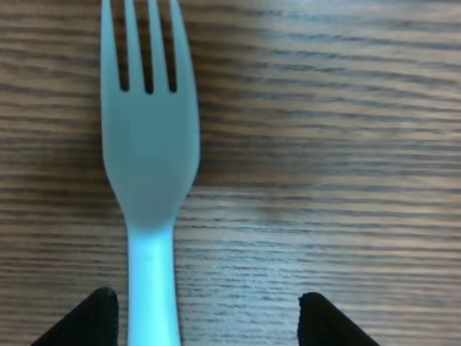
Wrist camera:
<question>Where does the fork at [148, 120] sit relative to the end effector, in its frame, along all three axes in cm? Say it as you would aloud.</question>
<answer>left: two centimetres / up: four centimetres / forward: three centimetres</answer>
